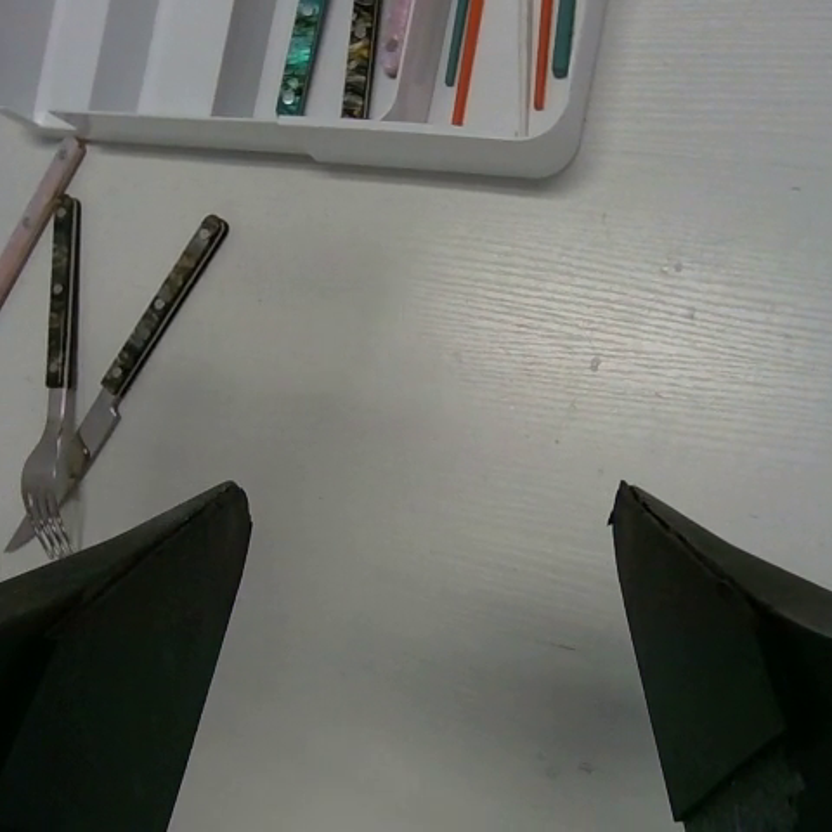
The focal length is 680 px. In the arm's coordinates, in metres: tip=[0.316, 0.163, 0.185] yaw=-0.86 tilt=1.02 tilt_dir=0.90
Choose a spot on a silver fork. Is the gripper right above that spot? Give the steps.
Silver fork: at (54, 458)
Going straight down, the gripper lands at: (554, 500)
Gap right in the picture ≈ -0.289 m
Gap up in the picture ≈ 0.022 m
Picture right, in the arm's axes = (cos(yaw), sin(yaw)) = (cos(-0.86), sin(-0.86)) = (0.652, -0.758)
Picture up, in the arm's axes = (-sin(yaw), cos(yaw)) = (0.758, 0.652)
Move = gap right × picture right + gap up × picture up = -0.289 × (0.652, -0.758) + 0.022 × (0.758, 0.652) = (-0.172, 0.233) m
New position = tip + move = (0.316, 0.163) + (-0.172, 0.233) = (0.144, 0.396) m
Length of the move = √((-0.172)² + 0.233²) = 0.290 m
Lined up (within 0.02 m)? 0.290 ≥ 0.02, so no
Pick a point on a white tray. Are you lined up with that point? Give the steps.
White tray: at (182, 73)
Going straight down, the gripper lands at: (554, 500)
Gap right in the picture ≈ -0.205 m
Gap up in the picture ≈ 0.237 m
Picture right, in the arm's axes = (cos(yaw), sin(yaw)) = (cos(-0.86), sin(-0.86)) = (0.652, -0.758)
Picture up, in the arm's axes = (-sin(yaw), cos(yaw)) = (0.758, 0.652)
Move = gap right × picture right + gap up × picture up = -0.205 × (0.652, -0.758) + 0.237 × (0.758, 0.652) = (0.046, 0.310) m
New position = tip + move = (0.316, 0.163) + (0.046, 0.310) = (0.362, 0.473) m
Length of the move = √(0.046² + 0.310²) = 0.313 m
Lined up (within 0.02 m)? 0.313 ≥ 0.02, so no
